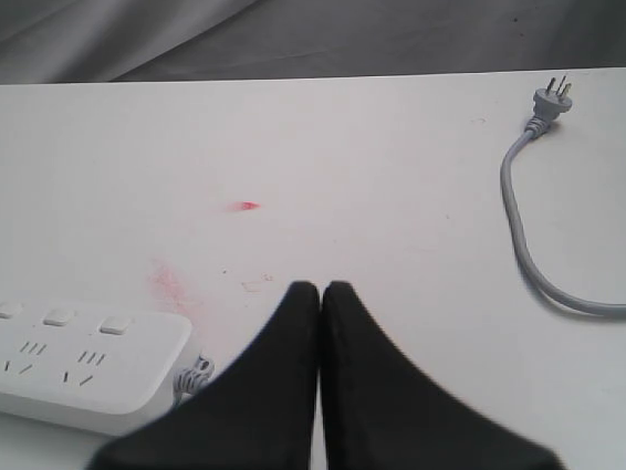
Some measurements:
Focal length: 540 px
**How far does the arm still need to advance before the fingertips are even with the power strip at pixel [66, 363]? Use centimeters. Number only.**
16.2

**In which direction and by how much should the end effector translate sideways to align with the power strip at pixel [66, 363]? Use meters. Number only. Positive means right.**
-0.141

